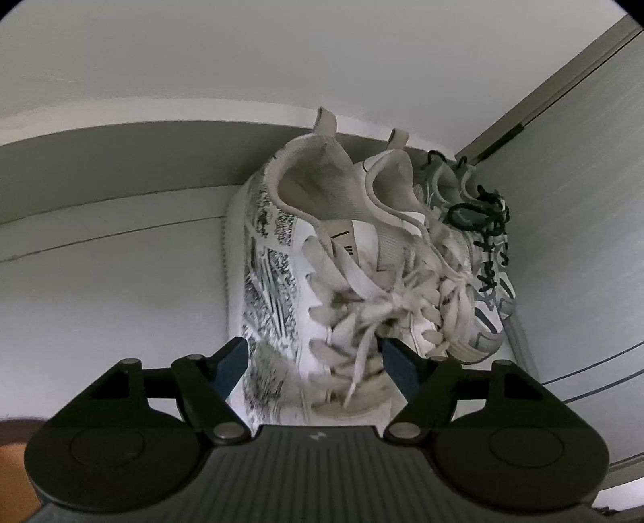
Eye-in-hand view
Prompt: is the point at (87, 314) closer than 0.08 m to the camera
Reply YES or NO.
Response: NO.

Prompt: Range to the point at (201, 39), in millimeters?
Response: 155 mm.

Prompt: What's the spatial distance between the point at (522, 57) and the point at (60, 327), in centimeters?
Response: 62 cm.

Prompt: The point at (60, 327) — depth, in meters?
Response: 0.15 m.

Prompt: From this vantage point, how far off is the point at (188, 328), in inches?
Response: 8 in.

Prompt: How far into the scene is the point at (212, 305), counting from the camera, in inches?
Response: 9 in.

